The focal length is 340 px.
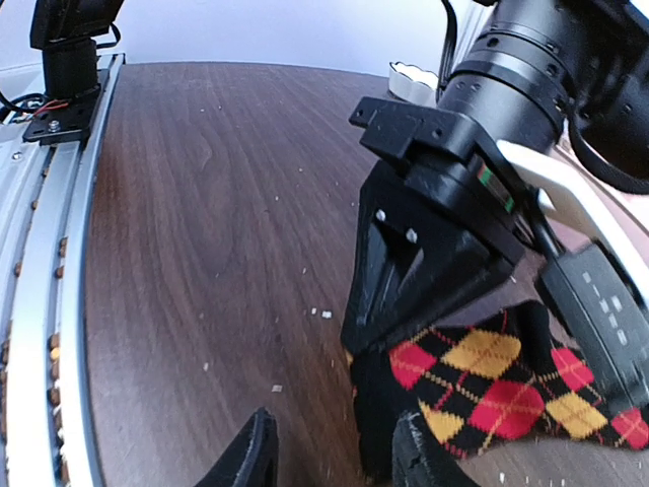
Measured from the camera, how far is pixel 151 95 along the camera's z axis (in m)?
0.339

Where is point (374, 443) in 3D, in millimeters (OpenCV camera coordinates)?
(19, 87, 129)

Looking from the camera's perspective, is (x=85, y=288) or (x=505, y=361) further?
(x=505, y=361)

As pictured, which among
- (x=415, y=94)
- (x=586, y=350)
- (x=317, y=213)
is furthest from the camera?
(x=415, y=94)

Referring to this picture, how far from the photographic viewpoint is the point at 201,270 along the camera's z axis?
18.3 centimetres

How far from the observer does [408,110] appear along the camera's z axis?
11.2cm

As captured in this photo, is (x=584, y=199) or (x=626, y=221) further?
(x=626, y=221)

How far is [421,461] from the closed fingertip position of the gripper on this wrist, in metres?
0.035

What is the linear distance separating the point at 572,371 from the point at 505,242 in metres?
0.143

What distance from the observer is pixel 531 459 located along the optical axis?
137 mm

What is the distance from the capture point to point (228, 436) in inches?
4.82

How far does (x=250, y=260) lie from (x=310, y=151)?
15.1 centimetres

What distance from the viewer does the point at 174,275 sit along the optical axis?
175 mm

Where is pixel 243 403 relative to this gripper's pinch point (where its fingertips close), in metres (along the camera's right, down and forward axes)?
(-0.039, 0.016, 0.043)

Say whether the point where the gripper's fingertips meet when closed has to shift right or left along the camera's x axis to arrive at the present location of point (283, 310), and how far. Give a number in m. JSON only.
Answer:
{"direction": "left", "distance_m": 0.026}

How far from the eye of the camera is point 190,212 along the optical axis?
0.214 metres

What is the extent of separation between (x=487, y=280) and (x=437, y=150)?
0.062m

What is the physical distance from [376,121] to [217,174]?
167 millimetres

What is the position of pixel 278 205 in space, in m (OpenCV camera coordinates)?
(-0.036, -0.025, 0.242)

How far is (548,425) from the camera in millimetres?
151

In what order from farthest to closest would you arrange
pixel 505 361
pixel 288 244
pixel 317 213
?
pixel 317 213, pixel 288 244, pixel 505 361

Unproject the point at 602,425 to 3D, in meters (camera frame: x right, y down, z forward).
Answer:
(0.178, 0.120, 0.152)

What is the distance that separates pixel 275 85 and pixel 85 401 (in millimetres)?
433

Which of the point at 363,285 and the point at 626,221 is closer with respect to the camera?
the point at 363,285

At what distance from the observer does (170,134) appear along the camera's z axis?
0.926ft

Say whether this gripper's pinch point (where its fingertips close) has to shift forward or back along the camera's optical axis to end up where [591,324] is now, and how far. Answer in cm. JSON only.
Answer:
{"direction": "back", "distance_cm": 1.9}

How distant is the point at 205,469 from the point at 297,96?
417 mm
